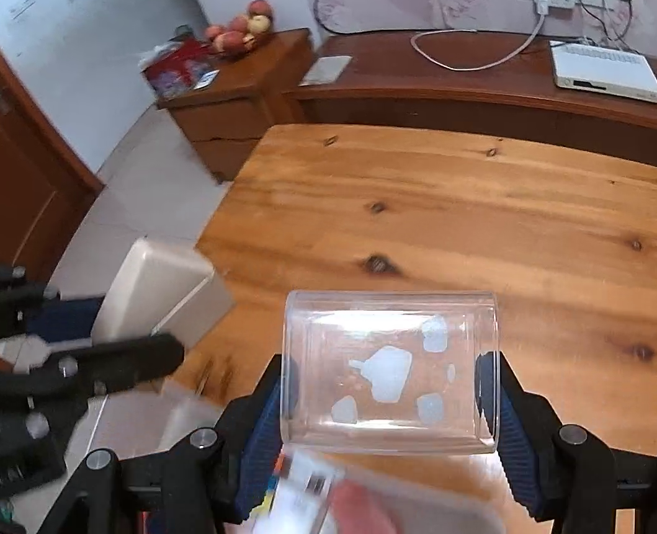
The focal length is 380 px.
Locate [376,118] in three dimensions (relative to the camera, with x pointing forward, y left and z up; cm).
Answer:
(113.1, -14.1, 46.6)

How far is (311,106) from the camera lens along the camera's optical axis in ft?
3.90

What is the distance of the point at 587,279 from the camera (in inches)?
11.14

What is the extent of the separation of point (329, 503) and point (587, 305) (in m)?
0.27

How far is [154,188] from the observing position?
1763 millimetres

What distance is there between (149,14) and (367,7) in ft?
5.47

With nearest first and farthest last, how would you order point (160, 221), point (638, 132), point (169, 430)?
point (169, 430)
point (638, 132)
point (160, 221)

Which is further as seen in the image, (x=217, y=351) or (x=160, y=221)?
(x=160, y=221)

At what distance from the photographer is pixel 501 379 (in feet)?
0.29

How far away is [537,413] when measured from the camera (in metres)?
0.08

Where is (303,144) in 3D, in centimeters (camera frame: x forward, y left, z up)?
(48.8, 3.6, 16.1)

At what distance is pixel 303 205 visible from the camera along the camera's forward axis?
42.8cm

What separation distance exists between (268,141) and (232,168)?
101.3 cm

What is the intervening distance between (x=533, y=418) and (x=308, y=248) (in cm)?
32.9

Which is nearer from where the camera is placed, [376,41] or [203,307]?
[203,307]

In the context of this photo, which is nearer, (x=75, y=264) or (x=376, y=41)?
(x=376, y=41)

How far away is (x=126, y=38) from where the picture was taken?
6.030 ft

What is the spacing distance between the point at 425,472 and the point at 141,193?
1936 mm

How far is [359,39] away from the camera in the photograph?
1.23 metres

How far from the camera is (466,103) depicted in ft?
3.08

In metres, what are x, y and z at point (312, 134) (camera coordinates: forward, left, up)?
(0.494, 0.024, 0.176)

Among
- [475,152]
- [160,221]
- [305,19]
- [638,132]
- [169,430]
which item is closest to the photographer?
[169,430]

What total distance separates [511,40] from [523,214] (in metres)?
1.02
